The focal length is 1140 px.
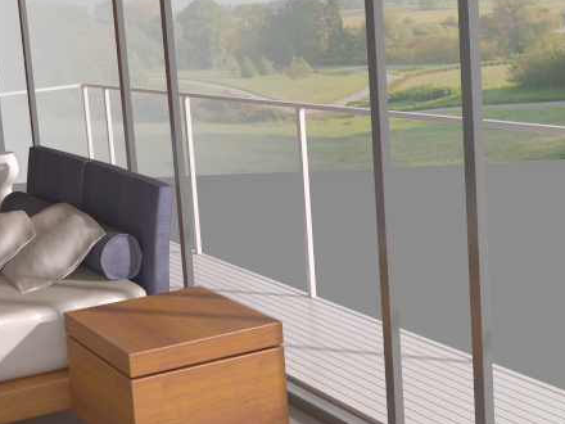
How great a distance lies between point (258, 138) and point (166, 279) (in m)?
20.6

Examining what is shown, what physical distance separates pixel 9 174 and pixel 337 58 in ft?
61.9

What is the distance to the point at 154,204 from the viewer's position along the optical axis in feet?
14.7

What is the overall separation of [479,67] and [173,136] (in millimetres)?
2184

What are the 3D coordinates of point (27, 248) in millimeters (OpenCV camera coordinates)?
(-1064, 154, 4683)

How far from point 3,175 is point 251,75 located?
62.4 feet

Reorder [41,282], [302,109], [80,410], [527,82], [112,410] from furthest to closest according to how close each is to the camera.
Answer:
[527,82] > [302,109] > [41,282] > [80,410] > [112,410]

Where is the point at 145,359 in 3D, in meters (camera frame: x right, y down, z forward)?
(-0.44, 0.47, 3.62)

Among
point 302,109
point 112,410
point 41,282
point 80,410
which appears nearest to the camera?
point 112,410

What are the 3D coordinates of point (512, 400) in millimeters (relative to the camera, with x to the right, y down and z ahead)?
(850, 701, 4403)

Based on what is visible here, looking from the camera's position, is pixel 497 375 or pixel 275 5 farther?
pixel 275 5

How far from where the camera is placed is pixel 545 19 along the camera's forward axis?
77.6ft

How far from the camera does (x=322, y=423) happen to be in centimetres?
446

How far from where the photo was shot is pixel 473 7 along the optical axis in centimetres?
341

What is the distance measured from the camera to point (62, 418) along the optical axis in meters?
4.63

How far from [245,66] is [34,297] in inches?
817

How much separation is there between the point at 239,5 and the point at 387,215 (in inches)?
833

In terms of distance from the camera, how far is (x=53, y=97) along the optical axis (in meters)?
25.6

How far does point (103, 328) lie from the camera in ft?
12.8

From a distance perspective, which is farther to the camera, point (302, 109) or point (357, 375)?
point (302, 109)

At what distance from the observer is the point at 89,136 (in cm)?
849

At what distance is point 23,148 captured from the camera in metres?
26.0

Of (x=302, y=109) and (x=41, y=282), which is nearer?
(x=41, y=282)
